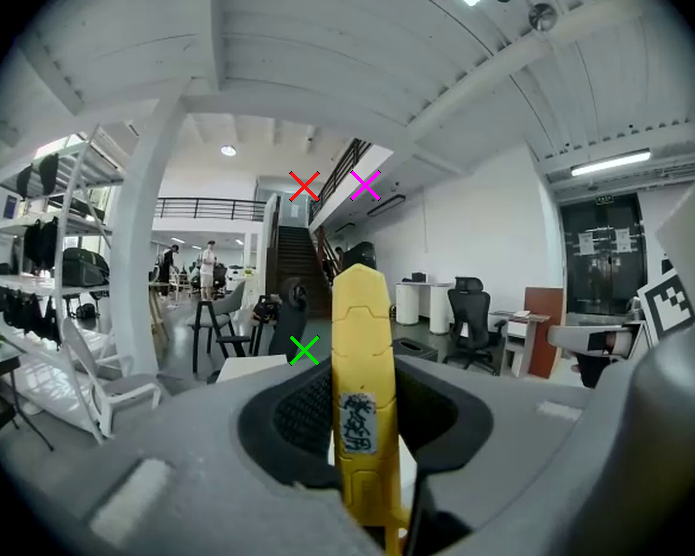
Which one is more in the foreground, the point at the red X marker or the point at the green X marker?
the point at the green X marker

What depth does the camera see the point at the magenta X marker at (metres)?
2.63 meters

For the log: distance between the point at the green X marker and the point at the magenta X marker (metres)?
2.55 meters

